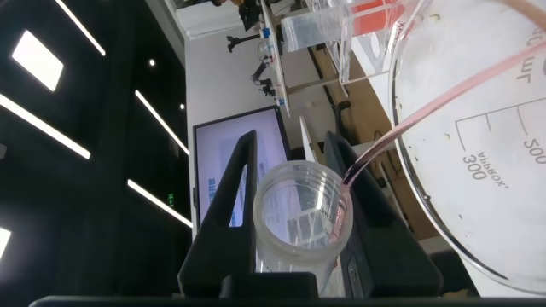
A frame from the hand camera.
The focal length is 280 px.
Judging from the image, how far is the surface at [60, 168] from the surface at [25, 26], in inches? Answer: 65.7 inches.
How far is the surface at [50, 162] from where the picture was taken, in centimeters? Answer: 307.2 centimeters.
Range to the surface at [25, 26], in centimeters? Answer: 311.3 centimeters.
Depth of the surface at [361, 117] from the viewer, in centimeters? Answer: 284.3 centimeters.
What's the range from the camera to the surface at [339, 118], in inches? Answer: 123.2 inches.
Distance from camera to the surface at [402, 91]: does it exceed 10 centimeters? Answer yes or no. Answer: Yes.
